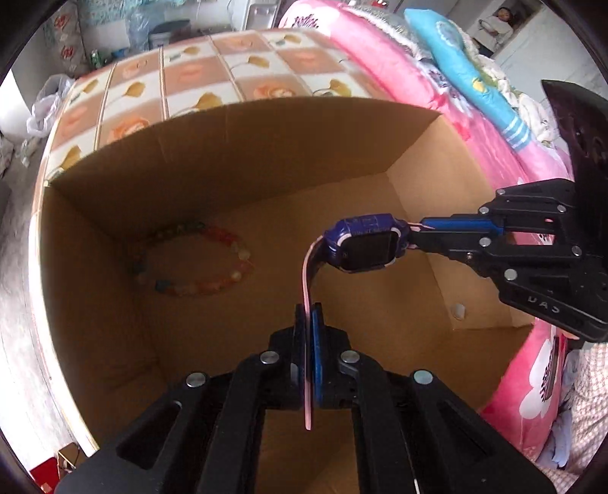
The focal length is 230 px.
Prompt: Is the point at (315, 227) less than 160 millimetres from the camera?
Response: no

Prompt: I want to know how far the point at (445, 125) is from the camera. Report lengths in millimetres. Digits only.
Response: 157

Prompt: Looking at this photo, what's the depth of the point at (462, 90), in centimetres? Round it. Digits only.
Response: 40

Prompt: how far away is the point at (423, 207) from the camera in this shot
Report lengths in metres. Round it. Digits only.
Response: 0.22

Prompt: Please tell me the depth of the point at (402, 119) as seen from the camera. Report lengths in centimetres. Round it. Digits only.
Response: 15

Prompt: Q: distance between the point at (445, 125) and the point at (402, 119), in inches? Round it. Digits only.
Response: 2

